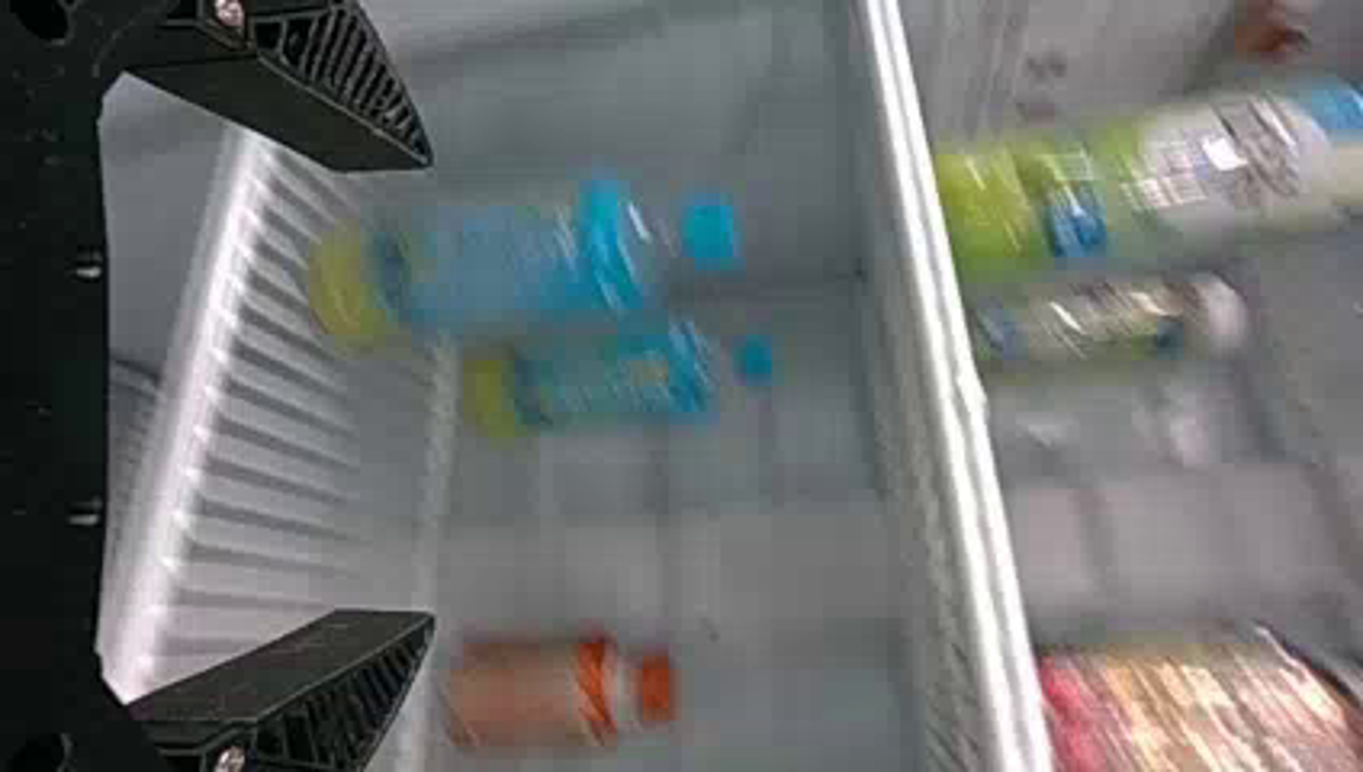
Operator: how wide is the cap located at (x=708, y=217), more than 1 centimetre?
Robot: yes
